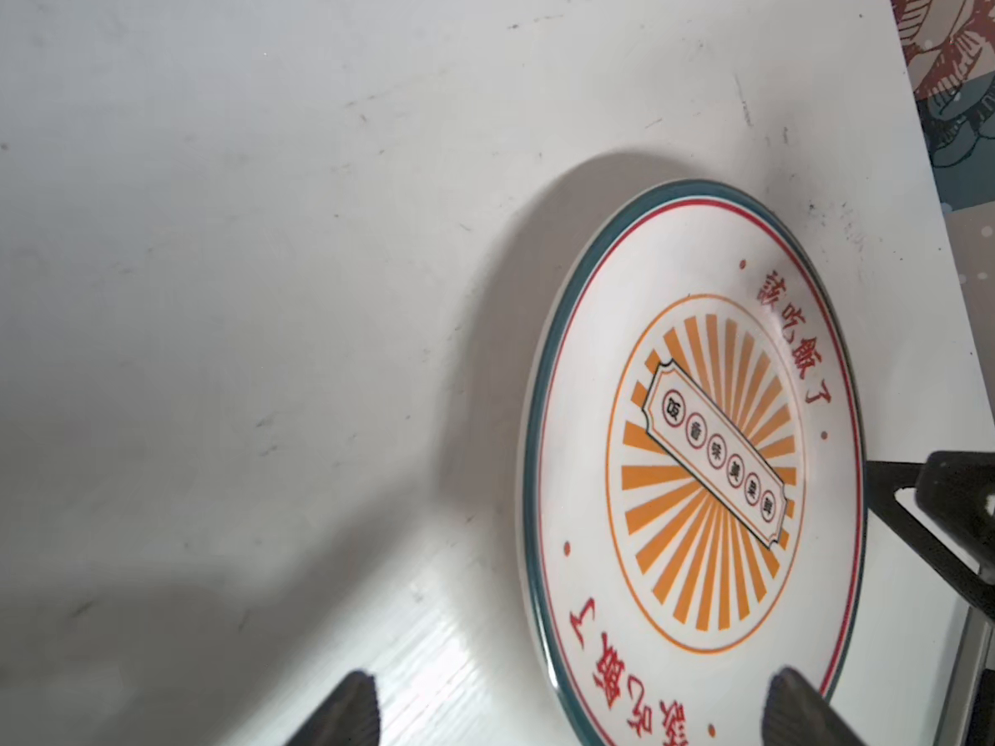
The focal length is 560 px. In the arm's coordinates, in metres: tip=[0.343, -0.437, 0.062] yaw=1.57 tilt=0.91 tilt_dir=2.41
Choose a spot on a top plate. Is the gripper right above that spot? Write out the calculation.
Top plate: pixel (691, 447)
Going straight down, the gripper lands at: (433, 641)
Offset right in the image ≈ 0.088 m
Offset up in the image ≈ 0.043 m
Image right, in the arm's axes = (cos(yaw), sin(yaw)) = (cos(1.57), sin(1.57)) = (0.001, 1.000)
Image up, in the arm's axes = (-sin(yaw), cos(yaw)) = (-1.000, 0.001)
Move = offset right * image right + offset up * image up = 0.088 * (0.001, 1.000) + 0.043 * (-1.000, 0.001) = (-0.043, 0.088) m
Target = tip + move = (0.343, -0.437) + (-0.043, 0.088) = (0.300, -0.349) m
Distance to move = sqrt((-0.043)^2 + 0.088^2) = 0.098 m
Lined up (within 0.02 m)? 0.098 >= 0.02, so no
